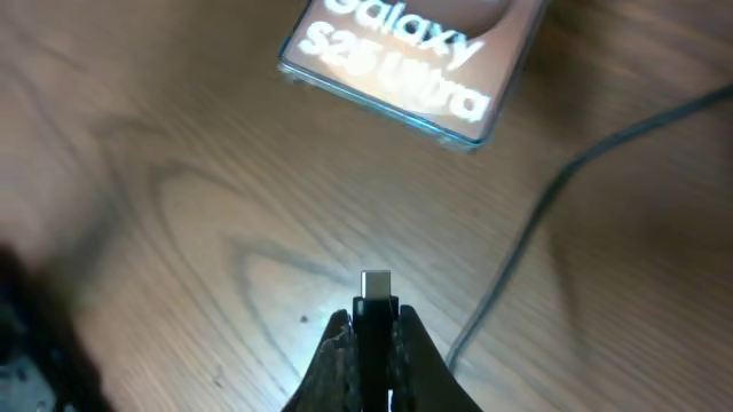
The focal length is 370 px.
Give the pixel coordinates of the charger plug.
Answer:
[376, 300]

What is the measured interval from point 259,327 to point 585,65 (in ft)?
0.85

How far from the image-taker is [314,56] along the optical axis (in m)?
0.12

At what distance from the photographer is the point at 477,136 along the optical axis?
121 mm

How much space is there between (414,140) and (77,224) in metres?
0.32

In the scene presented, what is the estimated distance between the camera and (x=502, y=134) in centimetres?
21.8

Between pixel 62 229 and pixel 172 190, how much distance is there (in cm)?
13.6

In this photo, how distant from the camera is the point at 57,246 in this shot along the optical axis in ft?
1.12

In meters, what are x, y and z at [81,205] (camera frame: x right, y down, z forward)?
(-0.259, 0.001, 0.339)

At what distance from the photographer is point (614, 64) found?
20.2cm

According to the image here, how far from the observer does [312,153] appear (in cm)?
26.1

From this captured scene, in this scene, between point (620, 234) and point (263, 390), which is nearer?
point (620, 234)

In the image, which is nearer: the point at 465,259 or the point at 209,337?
the point at 465,259

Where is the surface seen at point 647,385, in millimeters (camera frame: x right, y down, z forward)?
(135, 86, 174)

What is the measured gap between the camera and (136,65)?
34.4 cm

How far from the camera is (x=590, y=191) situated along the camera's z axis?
196 mm

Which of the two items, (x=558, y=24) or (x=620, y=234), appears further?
(x=558, y=24)

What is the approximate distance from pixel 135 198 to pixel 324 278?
0.633 ft
